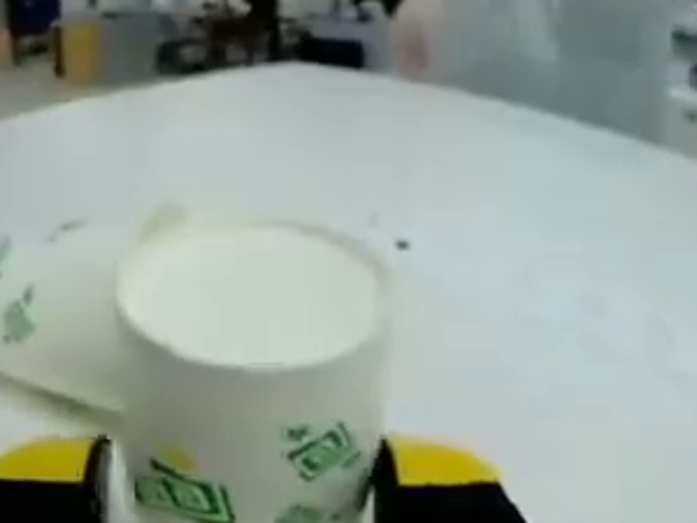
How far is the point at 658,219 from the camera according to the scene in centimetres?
38.6

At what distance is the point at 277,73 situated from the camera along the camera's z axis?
834 millimetres

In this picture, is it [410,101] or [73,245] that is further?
[410,101]

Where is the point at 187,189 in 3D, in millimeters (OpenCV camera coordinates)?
(-113, -51, 332)

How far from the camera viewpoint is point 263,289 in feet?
0.28

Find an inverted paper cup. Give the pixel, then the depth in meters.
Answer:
[252, 391], 0.072 meters

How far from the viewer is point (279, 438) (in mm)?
77

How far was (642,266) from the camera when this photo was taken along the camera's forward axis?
0.988 feet

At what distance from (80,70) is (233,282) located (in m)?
5.55

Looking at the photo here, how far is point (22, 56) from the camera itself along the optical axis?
14.742 ft

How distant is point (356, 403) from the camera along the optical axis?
8.5 centimetres

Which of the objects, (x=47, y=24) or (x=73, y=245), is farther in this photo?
(x=47, y=24)

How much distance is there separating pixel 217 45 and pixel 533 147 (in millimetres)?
5282

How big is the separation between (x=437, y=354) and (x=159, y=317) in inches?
5.99

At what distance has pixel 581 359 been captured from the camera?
0.692 ft

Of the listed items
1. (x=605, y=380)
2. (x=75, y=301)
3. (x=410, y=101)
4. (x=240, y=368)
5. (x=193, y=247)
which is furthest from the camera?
(x=410, y=101)

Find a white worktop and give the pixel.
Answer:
(674, 356)

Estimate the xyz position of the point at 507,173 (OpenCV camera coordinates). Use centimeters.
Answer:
(15.2, -7.9, 44.3)

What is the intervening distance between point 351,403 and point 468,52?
866mm
